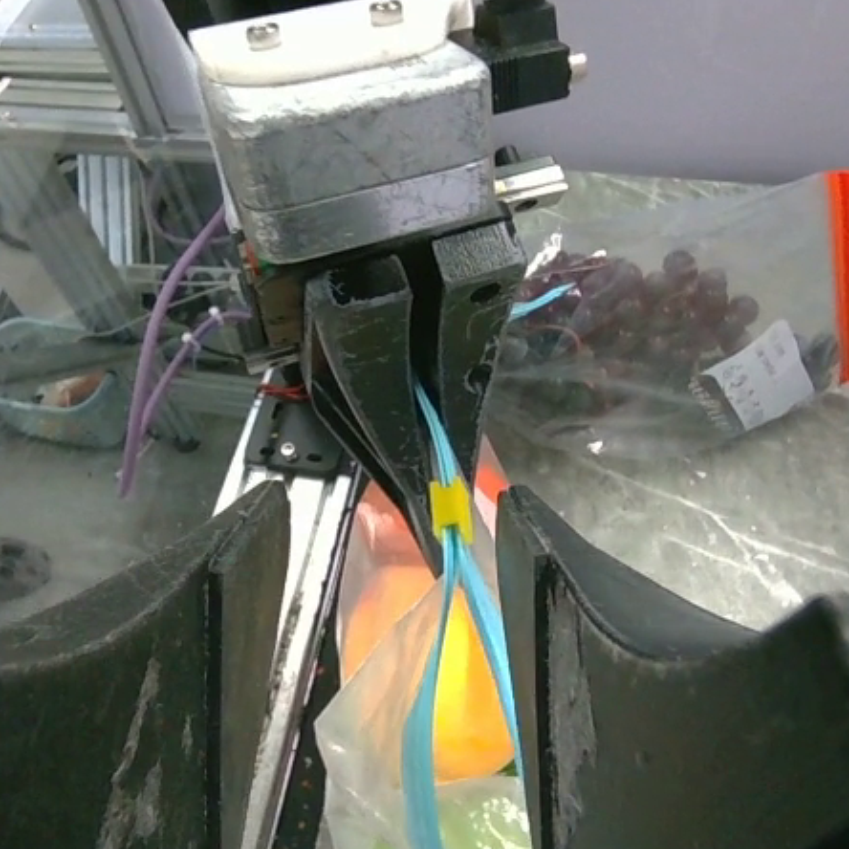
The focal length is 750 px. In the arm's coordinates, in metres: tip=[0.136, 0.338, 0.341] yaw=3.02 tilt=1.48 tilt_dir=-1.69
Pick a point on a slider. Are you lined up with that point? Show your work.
Slider: pixel (452, 509)
Spot straight below the gripper: (446, 766)
Offset right in the picture ≈ 0.009 m
Offset up in the picture ≈ 0.009 m
Picture right, in the arm's axes = (cos(yaw), sin(yaw)) = (cos(3.02), sin(3.02)) = (-0.993, 0.121)
Picture up, in the arm's axes = (-sin(yaw), cos(yaw)) = (-0.121, -0.993)
Move = offset right · picture right + offset up · picture up = 0.009 · (-0.993, 0.121) + 0.009 · (-0.121, -0.993) = (-0.010, -0.008) m
Goal = tip + move = (0.136, 0.338) + (-0.010, -0.008) = (0.126, 0.330) m
Length of the move = √((-0.010)² + (-0.008)²) = 0.013 m
Lined up (within 0.02 m)? 0.013 < 0.02, so yes
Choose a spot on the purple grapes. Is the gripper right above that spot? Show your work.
Purple grapes: pixel (635, 308)
Spot straight below the gripper: (446, 766)
Offset right in the picture ≈ 0.117 m
Offset up in the picture ≈ 0.226 m
Picture right, in the arm's axes = (cos(yaw), sin(yaw)) = (cos(3.02), sin(3.02)) = (-0.993, 0.121)
Picture up, in the arm's axes = (-sin(yaw), cos(yaw)) = (-0.121, -0.993)
Move = offset right · picture right + offset up · picture up = 0.117 · (-0.993, 0.121) + 0.226 · (-0.121, -0.993) = (-0.144, -0.210) m
Goal = tip + move = (0.136, 0.338) + (-0.144, -0.210) = (-0.008, 0.128) m
Length of the move = √((-0.144)² + (-0.210)²) = 0.255 m
Lined up (within 0.02 m)? 0.255 ≥ 0.02, so no
